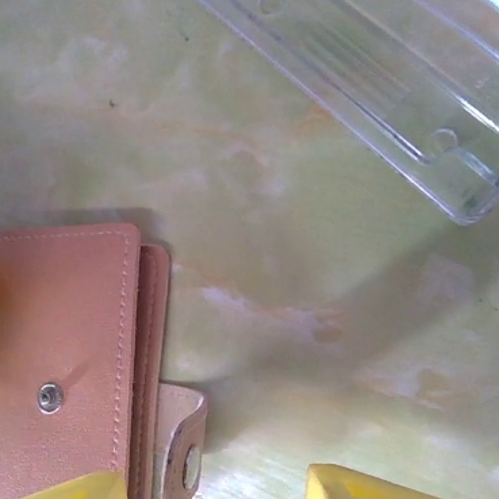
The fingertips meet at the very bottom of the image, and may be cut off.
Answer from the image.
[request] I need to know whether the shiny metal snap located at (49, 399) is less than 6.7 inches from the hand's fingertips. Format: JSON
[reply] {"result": true}
